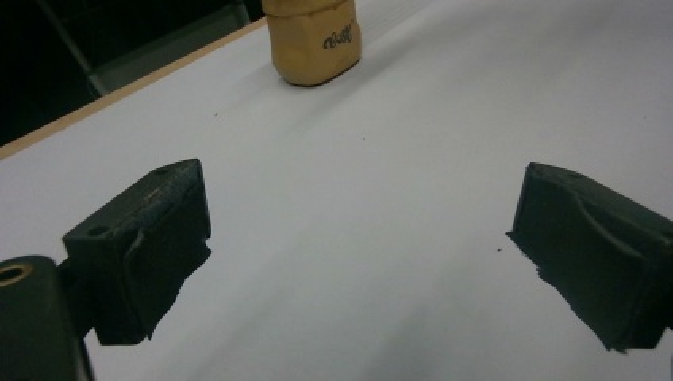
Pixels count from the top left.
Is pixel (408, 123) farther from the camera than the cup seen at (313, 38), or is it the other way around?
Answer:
The cup seen at (313, 38) sits farther back.
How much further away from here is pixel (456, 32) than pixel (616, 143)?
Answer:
144 mm, approximately.
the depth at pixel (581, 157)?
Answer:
It's roughly 187 mm from the lens.
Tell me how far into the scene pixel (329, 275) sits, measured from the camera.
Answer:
Roughly 163 mm from the viewpoint.
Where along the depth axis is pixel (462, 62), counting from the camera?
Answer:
About 289 mm from the camera.
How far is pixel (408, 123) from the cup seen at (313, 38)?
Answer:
It's about 109 mm.
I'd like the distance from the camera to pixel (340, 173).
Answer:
Around 215 mm.
